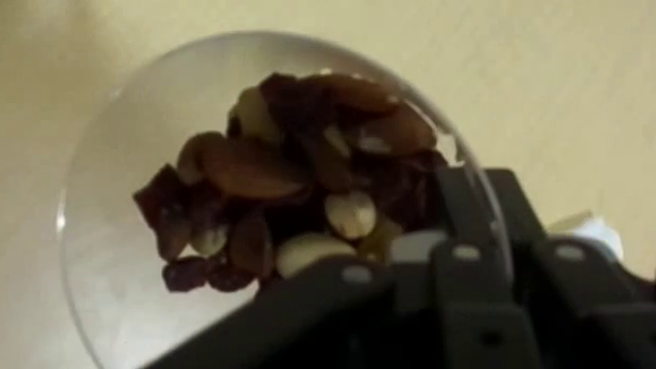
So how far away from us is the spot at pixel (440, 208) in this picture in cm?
14.9 cm
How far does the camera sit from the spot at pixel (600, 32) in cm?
55.0 cm
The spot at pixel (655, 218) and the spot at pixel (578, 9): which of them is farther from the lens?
The spot at pixel (655, 218)
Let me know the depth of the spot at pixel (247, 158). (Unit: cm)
17.6 cm
